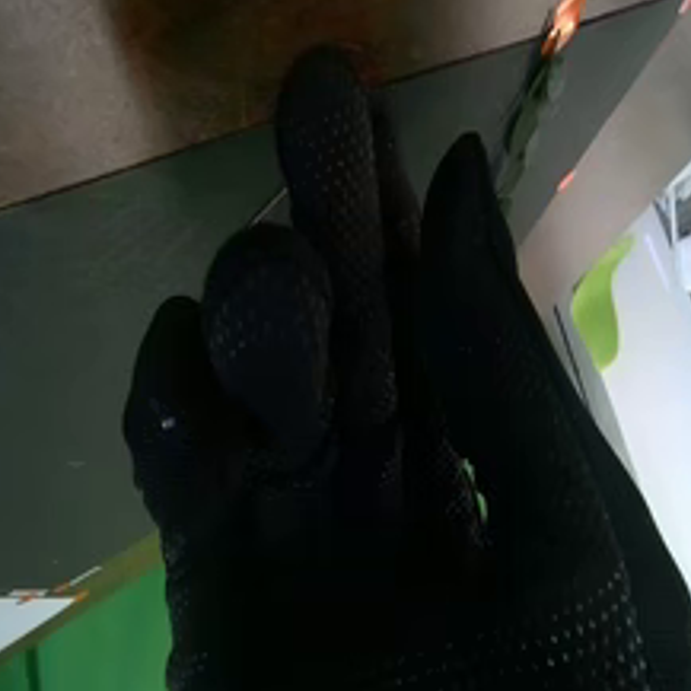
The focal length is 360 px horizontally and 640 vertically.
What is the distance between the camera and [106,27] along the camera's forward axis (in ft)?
0.278

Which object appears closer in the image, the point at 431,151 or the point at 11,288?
the point at 11,288

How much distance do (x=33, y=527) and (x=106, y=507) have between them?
1.69 inches

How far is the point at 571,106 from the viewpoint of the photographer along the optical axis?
20.7cm

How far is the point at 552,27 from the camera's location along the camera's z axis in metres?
0.155

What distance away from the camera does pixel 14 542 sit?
0.234 m

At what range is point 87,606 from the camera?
17.04 inches

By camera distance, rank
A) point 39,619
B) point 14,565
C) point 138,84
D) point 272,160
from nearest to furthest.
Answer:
point 138,84 < point 272,160 < point 14,565 < point 39,619

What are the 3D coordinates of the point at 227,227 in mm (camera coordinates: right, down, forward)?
(-48, -27, 145)

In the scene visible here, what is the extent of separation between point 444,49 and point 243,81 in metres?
0.075

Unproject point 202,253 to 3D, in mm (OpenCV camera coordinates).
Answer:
(-59, -21, 148)

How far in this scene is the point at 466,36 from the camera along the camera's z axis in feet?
0.445

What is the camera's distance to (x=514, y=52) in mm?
154

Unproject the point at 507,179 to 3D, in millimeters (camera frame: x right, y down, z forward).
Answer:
(95, -54, 209)

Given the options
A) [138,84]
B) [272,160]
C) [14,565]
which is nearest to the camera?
[138,84]

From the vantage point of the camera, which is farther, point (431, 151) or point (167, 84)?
point (431, 151)

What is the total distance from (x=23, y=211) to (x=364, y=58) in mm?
107

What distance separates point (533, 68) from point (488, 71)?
0.098 ft

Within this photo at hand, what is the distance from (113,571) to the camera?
0.380 meters

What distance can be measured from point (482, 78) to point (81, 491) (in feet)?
0.893

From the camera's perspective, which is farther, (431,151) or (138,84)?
(431,151)

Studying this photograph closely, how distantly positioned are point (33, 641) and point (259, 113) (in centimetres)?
50.2

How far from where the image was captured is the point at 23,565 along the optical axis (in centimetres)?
26.0
